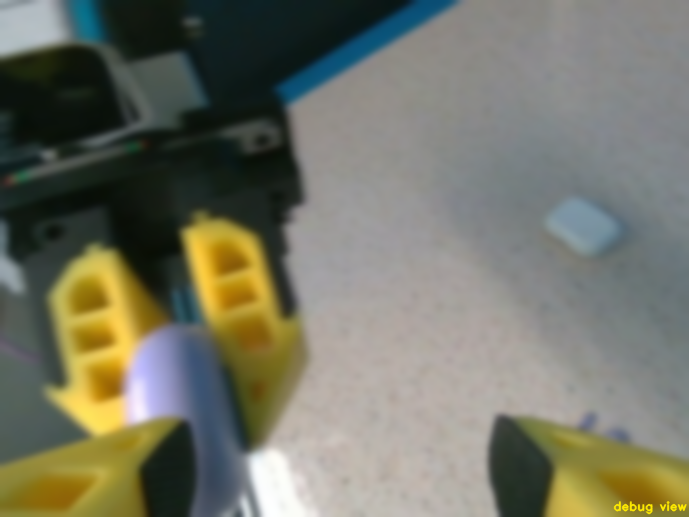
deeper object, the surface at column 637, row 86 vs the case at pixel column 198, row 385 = The surface at column 637, row 86
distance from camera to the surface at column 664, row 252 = 41 centimeters
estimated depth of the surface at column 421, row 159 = 57 centimeters
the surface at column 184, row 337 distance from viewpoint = 12 centimeters
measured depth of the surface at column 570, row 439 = 8 centimeters
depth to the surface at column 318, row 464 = 42 centimeters
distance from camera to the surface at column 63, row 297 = 13 centimeters
